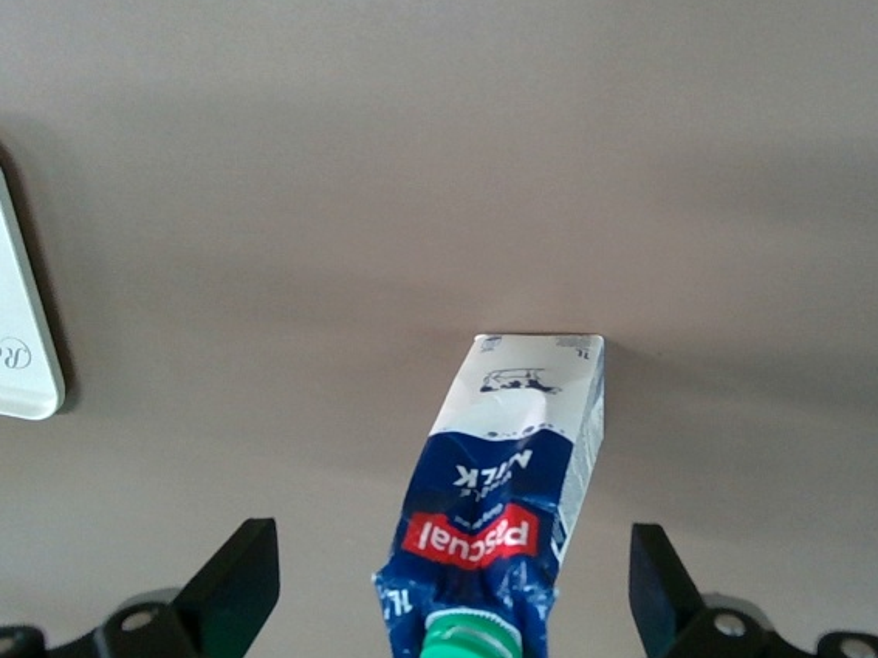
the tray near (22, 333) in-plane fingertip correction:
Left 0.336 m, up 0.018 m
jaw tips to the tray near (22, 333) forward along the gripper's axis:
0.278 m
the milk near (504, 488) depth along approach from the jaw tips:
0.052 m
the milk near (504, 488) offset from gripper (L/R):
Right 0.013 m
